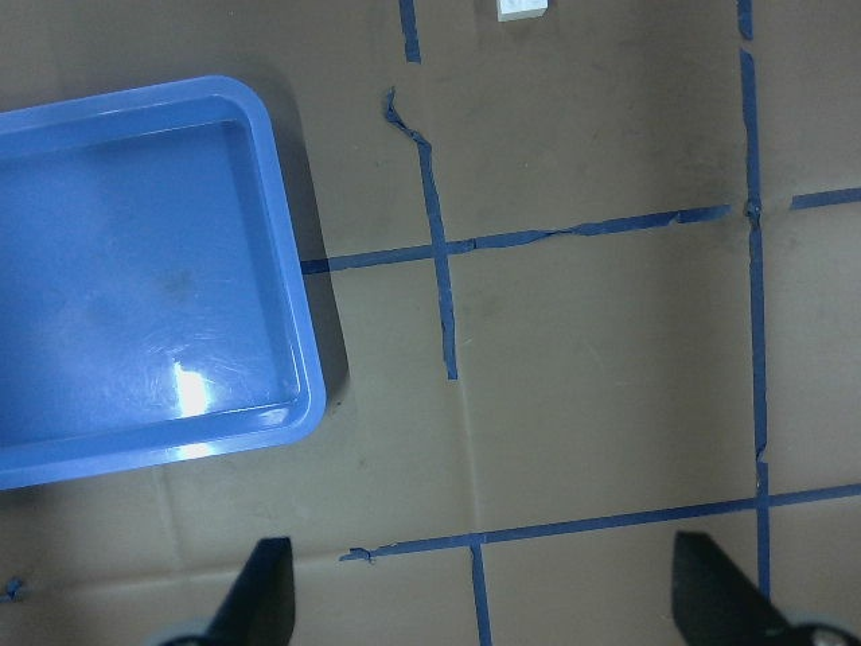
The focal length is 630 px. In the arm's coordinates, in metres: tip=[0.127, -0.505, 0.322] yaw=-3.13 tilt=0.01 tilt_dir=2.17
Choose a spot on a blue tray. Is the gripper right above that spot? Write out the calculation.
Blue tray: pixel (156, 335)
Going straight down, the gripper lands at: (447, 347)
Gap right in the image ≈ -0.223 m
Gap up in the image ≈ 0.015 m
Image right, in the arm's axes = (cos(yaw), sin(yaw)) = (cos(-3.13), sin(-3.13)) = (-1.000, -0.012)
Image up, in the arm's axes = (-sin(yaw), cos(yaw)) = (0.012, -1.000)
Move = gap right * image right + gap up * image up = -0.223 * (-1.000, -0.012) + 0.015 * (0.012, -1.000) = (0.223, -0.012) m
Target = tip + move = (0.127, -0.505) + (0.223, -0.012) = (0.350, -0.517) m
Distance to move = sqrt(0.223^2 + (-0.012)^2) = 0.223 m
Lined up (within 0.02 m)? 0.223 >= 0.02, so no
